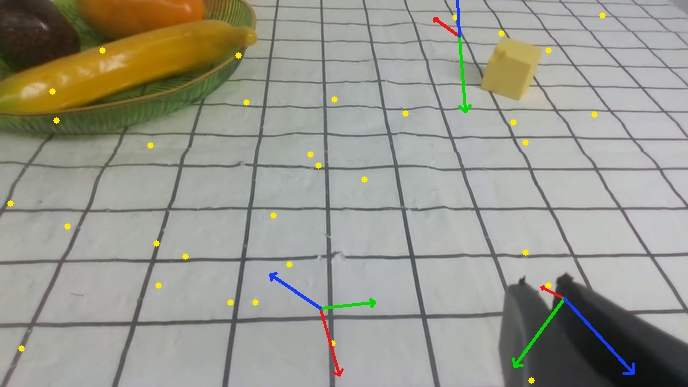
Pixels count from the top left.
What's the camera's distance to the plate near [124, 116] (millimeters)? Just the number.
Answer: 341
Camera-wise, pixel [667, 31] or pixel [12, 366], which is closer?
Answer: pixel [12, 366]
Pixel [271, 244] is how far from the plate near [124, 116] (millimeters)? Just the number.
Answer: 151
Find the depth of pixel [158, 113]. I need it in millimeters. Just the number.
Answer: 358
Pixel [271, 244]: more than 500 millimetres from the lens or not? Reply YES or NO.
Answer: NO
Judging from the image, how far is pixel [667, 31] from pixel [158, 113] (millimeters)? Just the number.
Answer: 534
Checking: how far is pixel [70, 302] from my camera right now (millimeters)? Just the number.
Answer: 252
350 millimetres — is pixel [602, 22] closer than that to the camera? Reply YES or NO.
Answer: NO
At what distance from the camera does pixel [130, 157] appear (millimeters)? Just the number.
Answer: 337
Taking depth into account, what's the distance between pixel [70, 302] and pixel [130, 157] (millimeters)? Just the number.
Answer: 119
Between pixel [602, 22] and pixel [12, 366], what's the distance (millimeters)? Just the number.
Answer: 609
